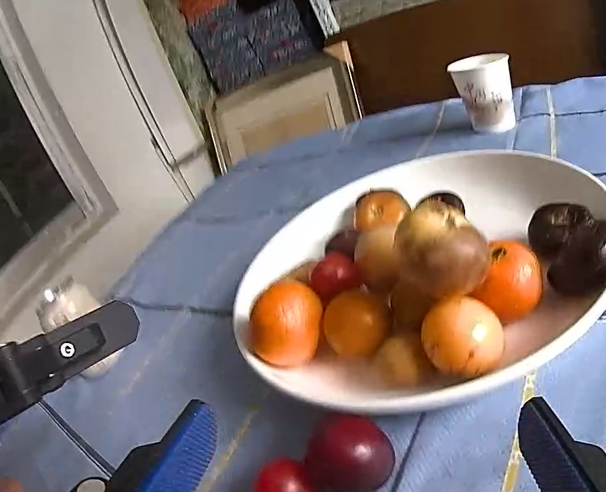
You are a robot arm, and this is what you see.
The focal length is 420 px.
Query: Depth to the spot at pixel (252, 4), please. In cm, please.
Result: That's 151cm.
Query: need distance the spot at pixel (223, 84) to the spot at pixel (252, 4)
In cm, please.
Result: About 37cm, straight-line.
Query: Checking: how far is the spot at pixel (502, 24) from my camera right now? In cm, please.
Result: It's about 101cm away.
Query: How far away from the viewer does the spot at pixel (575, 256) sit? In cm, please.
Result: 18cm, roughly.
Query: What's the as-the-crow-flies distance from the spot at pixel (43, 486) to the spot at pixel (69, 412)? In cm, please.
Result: Around 9cm, point to point.
